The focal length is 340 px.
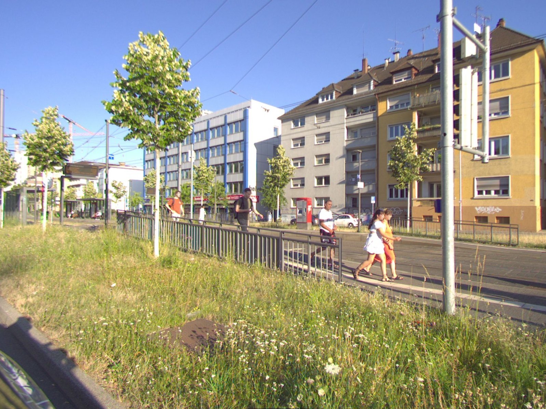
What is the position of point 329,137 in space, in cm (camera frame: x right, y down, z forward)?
(736, -839, 4370)

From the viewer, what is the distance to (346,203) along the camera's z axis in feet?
141

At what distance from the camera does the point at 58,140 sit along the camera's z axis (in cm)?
1503

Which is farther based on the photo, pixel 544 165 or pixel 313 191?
pixel 313 191

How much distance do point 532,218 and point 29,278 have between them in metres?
32.4

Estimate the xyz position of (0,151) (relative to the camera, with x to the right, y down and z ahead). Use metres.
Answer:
(-17.00, -3.20, 21.89)

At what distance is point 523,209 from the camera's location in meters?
27.1

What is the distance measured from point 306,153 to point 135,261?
131ft

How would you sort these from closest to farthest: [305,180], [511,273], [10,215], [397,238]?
1. [397,238]
2. [511,273]
3. [10,215]
4. [305,180]

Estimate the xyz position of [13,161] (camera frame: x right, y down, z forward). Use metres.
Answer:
(-16.58, -2.66, 22.35)

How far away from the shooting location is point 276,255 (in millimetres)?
7016

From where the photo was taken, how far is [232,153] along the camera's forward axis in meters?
57.6

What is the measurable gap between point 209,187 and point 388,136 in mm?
20745

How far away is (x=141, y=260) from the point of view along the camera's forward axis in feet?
26.1

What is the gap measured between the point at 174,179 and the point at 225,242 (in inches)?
2588

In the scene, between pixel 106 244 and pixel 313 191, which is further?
pixel 313 191

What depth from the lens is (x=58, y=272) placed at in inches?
290

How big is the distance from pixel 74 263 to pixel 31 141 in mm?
9275

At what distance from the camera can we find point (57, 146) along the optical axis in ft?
48.9

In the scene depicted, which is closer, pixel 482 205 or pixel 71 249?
pixel 71 249

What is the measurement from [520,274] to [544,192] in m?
30.0

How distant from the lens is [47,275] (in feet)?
23.0

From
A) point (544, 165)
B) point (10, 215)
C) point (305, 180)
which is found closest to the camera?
point (10, 215)
